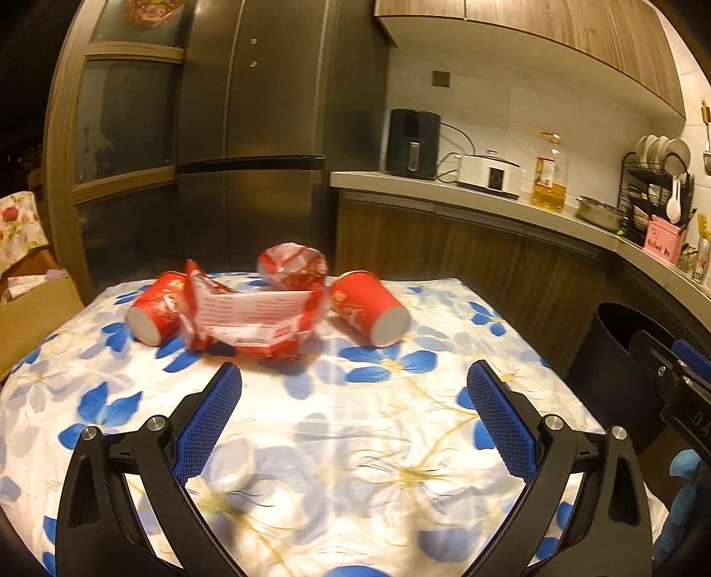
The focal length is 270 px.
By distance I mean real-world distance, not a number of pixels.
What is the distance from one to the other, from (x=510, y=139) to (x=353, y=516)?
144.7cm

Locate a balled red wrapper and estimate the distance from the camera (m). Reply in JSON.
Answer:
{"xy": [292, 265], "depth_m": 0.364}

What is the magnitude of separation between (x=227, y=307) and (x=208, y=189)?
898 millimetres

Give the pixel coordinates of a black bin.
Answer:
(622, 369)

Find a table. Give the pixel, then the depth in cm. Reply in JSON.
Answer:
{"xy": [400, 444], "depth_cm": 18.6}

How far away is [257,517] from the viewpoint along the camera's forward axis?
12.1cm

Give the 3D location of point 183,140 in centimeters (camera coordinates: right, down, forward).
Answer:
(-70.5, -62.5, 85.6)

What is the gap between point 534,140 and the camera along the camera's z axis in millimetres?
964

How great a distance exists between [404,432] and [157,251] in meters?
1.326

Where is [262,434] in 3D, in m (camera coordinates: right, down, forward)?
(-0.070, 0.110, 0.182)

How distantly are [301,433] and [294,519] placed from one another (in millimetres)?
72

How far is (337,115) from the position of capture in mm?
766

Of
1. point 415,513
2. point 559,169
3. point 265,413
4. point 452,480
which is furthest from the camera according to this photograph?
point 559,169

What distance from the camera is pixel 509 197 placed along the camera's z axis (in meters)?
0.891

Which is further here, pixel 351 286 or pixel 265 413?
pixel 351 286

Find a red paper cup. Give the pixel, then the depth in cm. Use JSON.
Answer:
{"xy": [153, 307], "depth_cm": 23.4}

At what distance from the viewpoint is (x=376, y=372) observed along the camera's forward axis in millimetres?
260

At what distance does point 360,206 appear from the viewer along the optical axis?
2.842 feet

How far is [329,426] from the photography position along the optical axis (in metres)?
0.198

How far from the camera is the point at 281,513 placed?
0.419 ft

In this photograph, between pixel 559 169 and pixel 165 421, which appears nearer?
pixel 165 421
